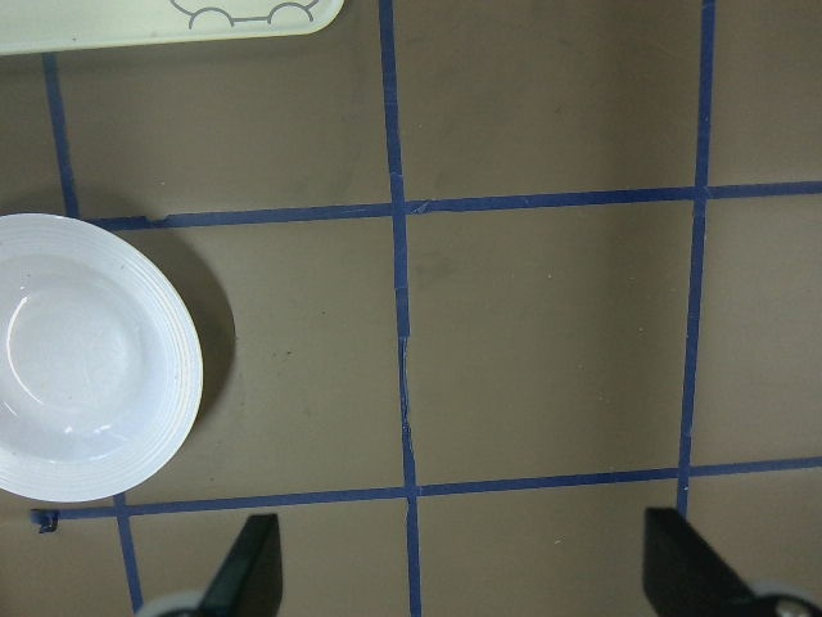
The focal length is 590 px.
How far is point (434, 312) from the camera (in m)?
0.48
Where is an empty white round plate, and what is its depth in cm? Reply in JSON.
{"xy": [84, 373], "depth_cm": 47.0}
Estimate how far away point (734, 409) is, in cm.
51.0
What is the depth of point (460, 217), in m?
0.46
